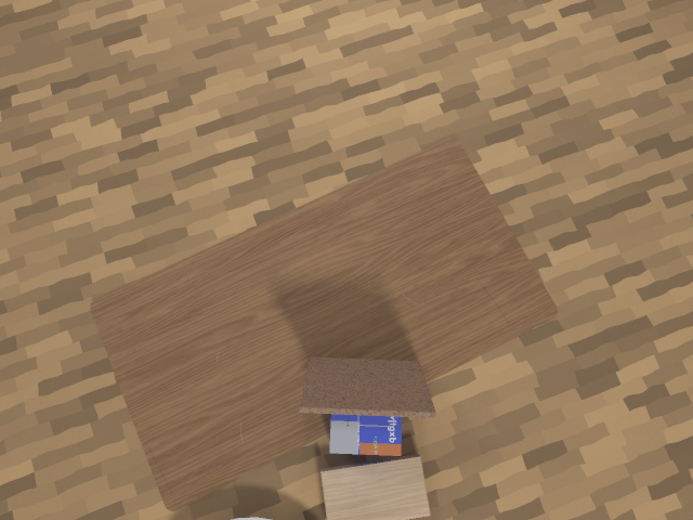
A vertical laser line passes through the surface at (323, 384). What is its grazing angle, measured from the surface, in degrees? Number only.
25
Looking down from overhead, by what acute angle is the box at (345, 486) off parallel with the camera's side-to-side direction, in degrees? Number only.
8
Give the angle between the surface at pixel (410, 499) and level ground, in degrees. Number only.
0
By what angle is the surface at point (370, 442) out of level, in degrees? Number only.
0
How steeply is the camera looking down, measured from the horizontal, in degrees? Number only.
75
